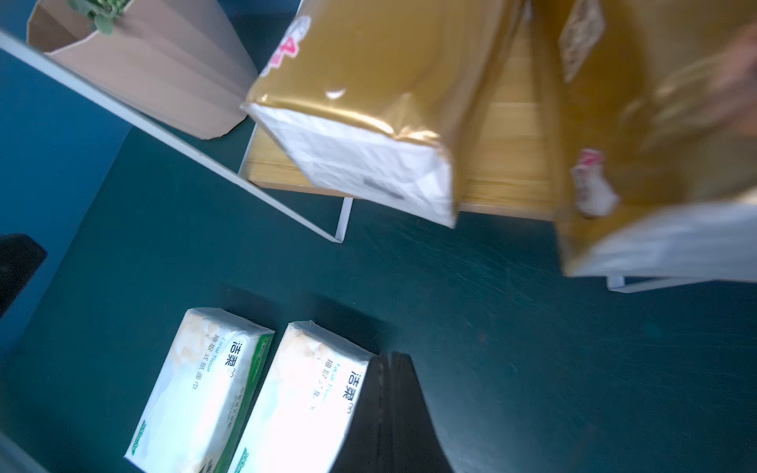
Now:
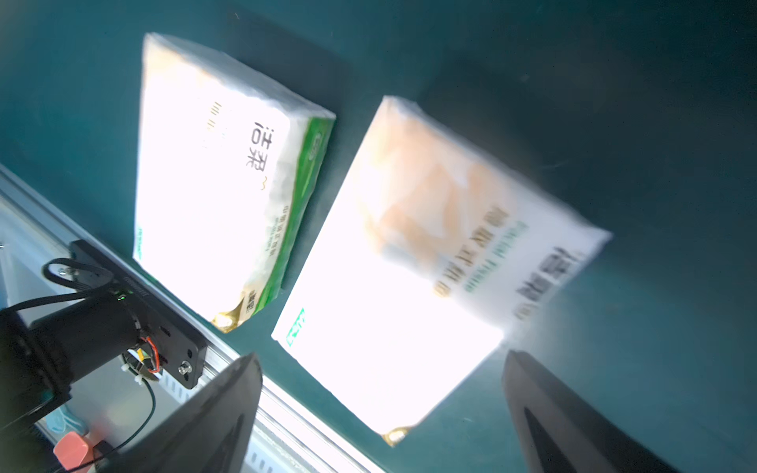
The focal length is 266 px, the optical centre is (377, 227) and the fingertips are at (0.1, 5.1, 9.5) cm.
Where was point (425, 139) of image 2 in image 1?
[302, 338]
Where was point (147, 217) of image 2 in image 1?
[152, 414]
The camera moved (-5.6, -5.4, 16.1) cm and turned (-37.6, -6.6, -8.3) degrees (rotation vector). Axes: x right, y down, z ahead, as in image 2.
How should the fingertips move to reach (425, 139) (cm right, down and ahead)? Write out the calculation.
Same point in image 1: (302, 338)
Lens distortion: small
With the camera's turn undone = (302, 338) rotated by (37.6, 6.6, 8.3) degrees = (335, 147)
Shift in x = 335 - 425 = -90 px
Pixels from centre = 335 - 377 = -42 px
Depth = (focal length · move right - pixels from centre · move ahead) / shift = (266 · (-5.6) - (-42) · 16.1) / (-90) = (-1489.6 - (-676.2)) / (-90) = -813.4 / (-90) = 9.0 cm
Right of the camera ≈ 1.6 cm
Down from the camera ≈ -2.8 cm
From the fingertips = (right, down, depth) - fingertips = (1.6, -2.8, 9.0) - (0.1, 5.1, 9.5) = (1.5, -7.9, -0.5) cm
Is that point where the fingertips would close? no
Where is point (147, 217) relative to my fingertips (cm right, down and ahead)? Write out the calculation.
Same point in image 1: (152, 414)
Lens distortion: small, but non-square pixels can throw off triangulation
Depth by eye ≈ 15.4 cm
Right of the camera = (x - centre x) · depth / focal length = (147 - 377) · 15.4 / 266 = -13.3 cm
Down from the camera = (y - centre y) · depth / focal length = (217 - 227) · 15.4 / 266 = -0.6 cm
From the fingertips = (right, down, depth) - fingertips = (-13.3, -0.6, 15.4) - (0.1, 5.1, 9.5) = (-13.4, -5.7, 5.9) cm
Is that point where the fingertips would close? no
